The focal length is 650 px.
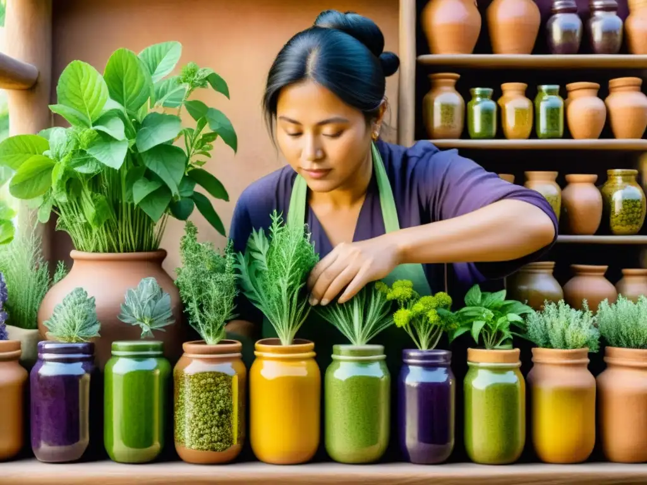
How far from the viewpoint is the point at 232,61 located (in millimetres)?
2156

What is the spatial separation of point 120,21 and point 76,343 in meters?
1.48

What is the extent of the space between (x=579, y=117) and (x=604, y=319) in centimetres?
136

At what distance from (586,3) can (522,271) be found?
3.63 feet

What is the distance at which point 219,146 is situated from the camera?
2.19 metres

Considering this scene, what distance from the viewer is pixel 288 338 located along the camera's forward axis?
3.46ft

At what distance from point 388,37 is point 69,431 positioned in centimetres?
169

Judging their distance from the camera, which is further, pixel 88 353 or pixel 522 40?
pixel 522 40

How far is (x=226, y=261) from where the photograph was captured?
3.59ft

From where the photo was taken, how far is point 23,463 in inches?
39.5

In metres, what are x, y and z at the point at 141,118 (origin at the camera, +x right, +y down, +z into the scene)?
(-0.34, -0.23, 1.20)

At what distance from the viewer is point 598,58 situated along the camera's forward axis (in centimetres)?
226

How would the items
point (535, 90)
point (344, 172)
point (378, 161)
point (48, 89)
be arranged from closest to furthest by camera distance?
point (344, 172)
point (378, 161)
point (48, 89)
point (535, 90)

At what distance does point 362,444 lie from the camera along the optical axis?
3.24ft

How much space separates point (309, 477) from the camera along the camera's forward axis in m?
0.96

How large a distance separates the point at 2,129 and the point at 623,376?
3.29m

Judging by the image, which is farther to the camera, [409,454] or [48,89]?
[48,89]

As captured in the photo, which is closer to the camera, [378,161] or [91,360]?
[91,360]

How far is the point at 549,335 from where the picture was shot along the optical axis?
1.08 meters

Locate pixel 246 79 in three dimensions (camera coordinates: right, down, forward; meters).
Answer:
(-0.26, -0.54, 2.16)

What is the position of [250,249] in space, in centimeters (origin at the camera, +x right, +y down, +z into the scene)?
(-14, 1, 122)

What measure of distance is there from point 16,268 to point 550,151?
190 centimetres

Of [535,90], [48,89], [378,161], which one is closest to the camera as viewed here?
[378,161]
